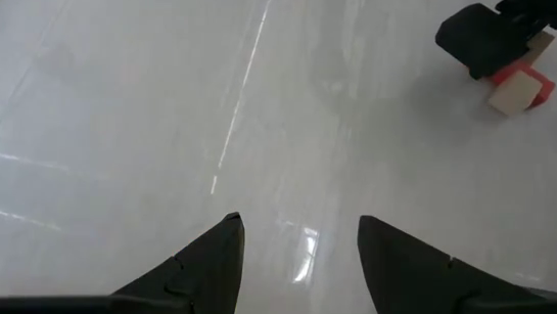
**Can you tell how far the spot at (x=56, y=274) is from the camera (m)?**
about 0.265 meters

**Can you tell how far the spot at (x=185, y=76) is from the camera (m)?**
about 0.340 meters

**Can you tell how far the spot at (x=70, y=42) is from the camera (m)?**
about 0.340 meters

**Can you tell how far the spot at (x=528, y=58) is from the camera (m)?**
about 0.370 meters

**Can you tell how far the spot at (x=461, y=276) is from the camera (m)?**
about 0.066 meters

